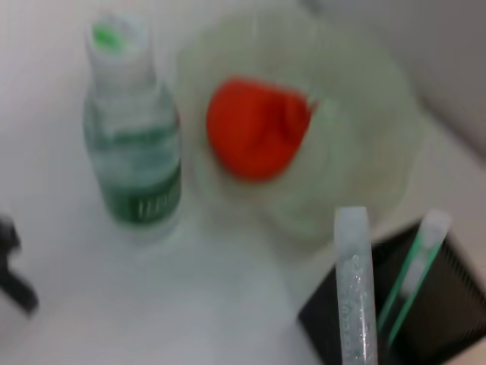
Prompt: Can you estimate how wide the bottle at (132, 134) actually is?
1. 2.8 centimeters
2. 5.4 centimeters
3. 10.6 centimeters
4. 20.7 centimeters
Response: 2.

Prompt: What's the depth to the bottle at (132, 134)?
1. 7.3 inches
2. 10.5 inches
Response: 2.

